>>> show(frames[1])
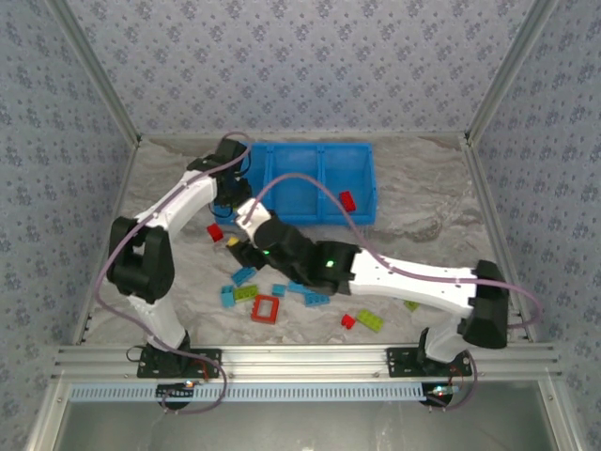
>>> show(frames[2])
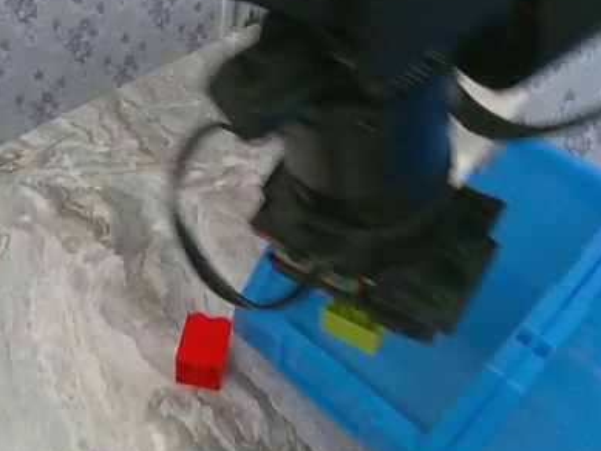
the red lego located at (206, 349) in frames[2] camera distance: 15.7 inches
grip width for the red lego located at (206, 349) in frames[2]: 1.3 inches
